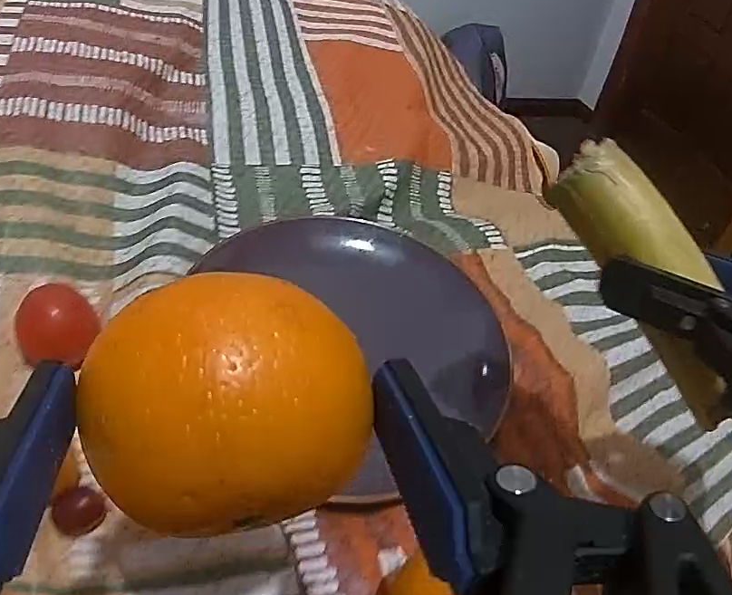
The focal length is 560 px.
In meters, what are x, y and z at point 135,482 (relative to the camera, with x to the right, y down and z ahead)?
(-0.042, 0.036, 0.095)

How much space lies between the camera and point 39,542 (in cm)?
20.1

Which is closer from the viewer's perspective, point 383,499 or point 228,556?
point 228,556

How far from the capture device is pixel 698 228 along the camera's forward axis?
6.008 feet

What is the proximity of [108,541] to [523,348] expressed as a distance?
25.3 centimetres

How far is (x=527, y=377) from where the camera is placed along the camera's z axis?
318 mm

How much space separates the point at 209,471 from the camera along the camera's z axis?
9.5cm

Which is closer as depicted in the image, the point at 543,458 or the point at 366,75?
the point at 543,458

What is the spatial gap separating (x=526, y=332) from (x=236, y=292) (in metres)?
0.27

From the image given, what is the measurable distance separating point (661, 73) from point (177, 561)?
2.24 meters

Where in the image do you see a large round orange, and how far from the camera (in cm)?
(226,402), 9.7 cm

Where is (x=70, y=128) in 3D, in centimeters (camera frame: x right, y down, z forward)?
(-20.9, -12.1, 34.4)

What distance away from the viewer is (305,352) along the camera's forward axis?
0.11m

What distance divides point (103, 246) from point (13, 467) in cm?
28.8

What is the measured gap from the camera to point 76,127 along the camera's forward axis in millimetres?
347

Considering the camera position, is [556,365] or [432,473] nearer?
[432,473]

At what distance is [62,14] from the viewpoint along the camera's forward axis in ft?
1.26

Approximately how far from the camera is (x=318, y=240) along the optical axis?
0.36 metres
